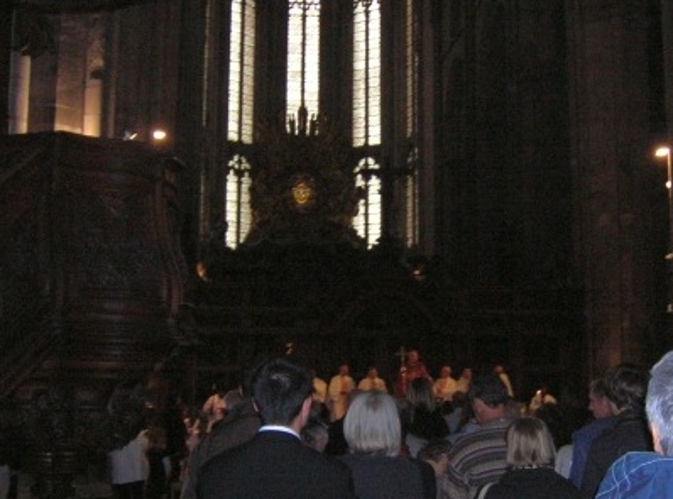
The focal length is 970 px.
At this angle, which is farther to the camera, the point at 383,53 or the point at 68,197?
the point at 383,53

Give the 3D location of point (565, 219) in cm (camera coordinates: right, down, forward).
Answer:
(527, -70, 2206)

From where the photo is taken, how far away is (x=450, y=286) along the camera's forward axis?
20.6 meters

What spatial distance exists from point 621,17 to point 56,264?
1691 cm

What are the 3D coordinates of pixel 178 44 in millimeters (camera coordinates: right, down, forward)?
(-4120, -5350, 25828)

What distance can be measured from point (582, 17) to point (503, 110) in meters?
7.34

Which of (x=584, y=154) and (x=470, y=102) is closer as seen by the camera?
(x=584, y=154)

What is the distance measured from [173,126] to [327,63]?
15139 mm

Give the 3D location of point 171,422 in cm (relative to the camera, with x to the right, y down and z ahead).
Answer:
(-202, 212, 1202)

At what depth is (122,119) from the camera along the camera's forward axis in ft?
64.1

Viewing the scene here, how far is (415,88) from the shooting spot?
3661cm

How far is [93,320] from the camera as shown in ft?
12.4

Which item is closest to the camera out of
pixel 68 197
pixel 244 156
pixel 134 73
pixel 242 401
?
pixel 68 197

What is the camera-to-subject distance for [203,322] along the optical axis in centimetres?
1973

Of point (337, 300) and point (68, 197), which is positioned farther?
point (337, 300)

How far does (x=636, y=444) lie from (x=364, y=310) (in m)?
16.9

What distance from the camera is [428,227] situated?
3447 cm

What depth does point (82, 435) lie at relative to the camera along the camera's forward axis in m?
3.78

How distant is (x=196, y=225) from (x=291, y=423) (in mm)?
26435

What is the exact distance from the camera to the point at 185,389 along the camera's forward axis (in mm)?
19646

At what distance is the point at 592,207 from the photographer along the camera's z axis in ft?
60.3

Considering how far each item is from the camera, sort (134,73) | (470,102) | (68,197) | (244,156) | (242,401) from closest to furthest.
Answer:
1. (68,197)
2. (242,401)
3. (134,73)
4. (470,102)
5. (244,156)

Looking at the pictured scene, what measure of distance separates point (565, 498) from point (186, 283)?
72.7 inches
